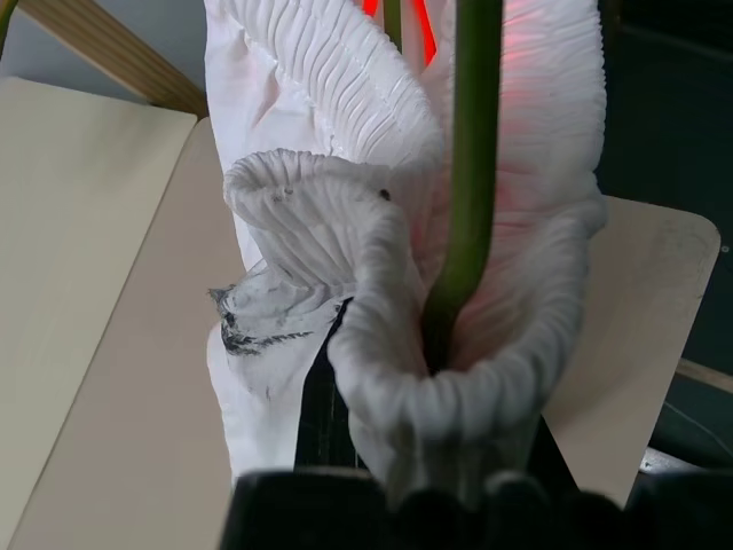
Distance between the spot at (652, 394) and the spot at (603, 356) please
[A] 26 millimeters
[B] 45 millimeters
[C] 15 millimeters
[A]
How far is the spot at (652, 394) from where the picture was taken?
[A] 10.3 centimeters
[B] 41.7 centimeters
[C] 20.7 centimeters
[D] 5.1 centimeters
[C]
